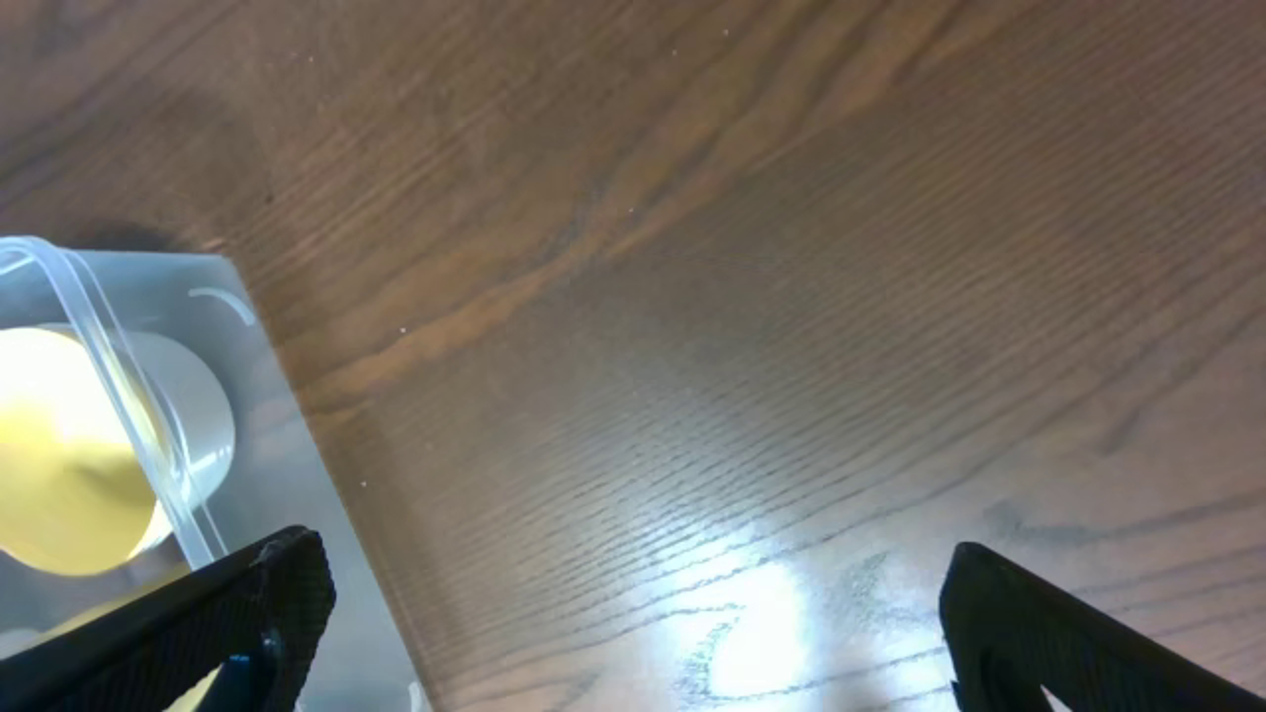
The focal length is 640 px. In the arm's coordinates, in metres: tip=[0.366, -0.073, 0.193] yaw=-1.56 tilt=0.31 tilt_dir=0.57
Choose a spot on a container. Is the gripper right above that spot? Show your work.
Container: pixel (155, 309)
Where the gripper would land: (705, 358)
Offset right in the picture ≈ -0.233 m
Offset up in the picture ≈ 0.024 m
Picture right, in the arm's axes = (cos(yaw), sin(yaw)) = (cos(-1.56), sin(-1.56)) = (0.011, -1.000)
Picture up, in the arm's axes = (-sin(yaw), cos(yaw)) = (1.000, 0.011)
Move = offset right × picture right + offset up × picture up = -0.233 × (0.011, -1.000) + 0.024 × (1.000, 0.011) = (0.021, 0.233) m
Target = tip + move = (0.366, -0.073) + (0.021, 0.233) = (0.387, 0.160) m
Length of the move = √(0.021² + 0.233²) = 0.234 m
Lined up (within 0.02 m)? 0.234 ≥ 0.02, so no
